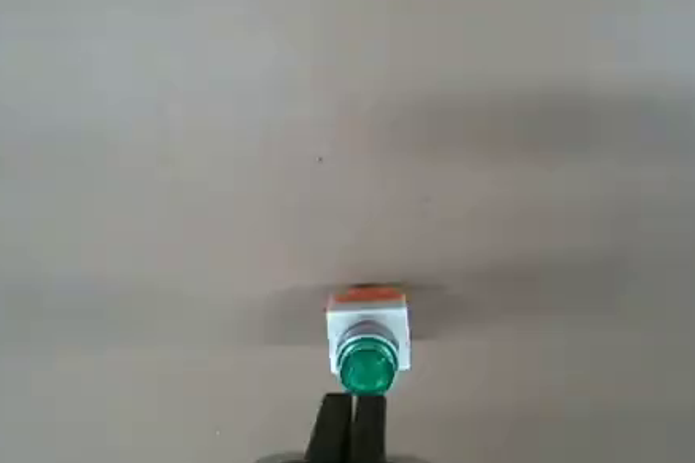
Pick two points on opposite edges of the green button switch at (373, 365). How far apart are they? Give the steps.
Actual span ≈ 2.3 cm
Endpoints: (341, 365), (396, 365)
Span in the image = 396 - 341 = 55 px
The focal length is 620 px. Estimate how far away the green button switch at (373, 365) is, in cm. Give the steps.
Depth = focal length * actual span / span in the image = 620 * 2.3 / 55 = 25.9 cm
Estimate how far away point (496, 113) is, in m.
0.310
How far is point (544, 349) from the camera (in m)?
0.337
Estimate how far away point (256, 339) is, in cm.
33.3
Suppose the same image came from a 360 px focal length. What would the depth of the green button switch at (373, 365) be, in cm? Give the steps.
Depth = focal length * actual span / span in the image = 360 * 2.3 / 55 = 15.1 cm
